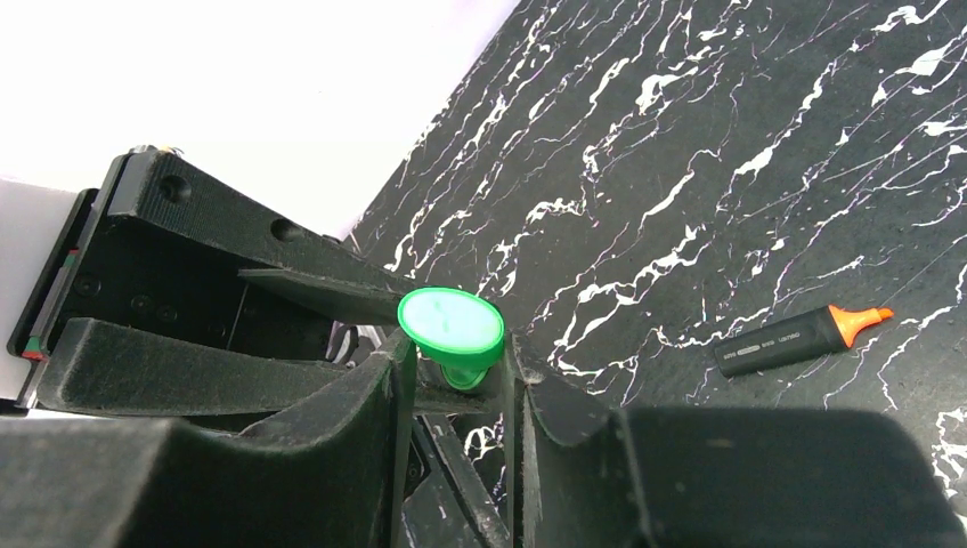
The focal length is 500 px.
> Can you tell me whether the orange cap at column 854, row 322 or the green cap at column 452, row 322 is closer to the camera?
green cap
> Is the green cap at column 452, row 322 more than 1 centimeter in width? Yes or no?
yes
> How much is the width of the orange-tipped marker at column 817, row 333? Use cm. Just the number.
2.7
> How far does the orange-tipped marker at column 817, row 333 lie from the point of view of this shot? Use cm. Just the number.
29.7
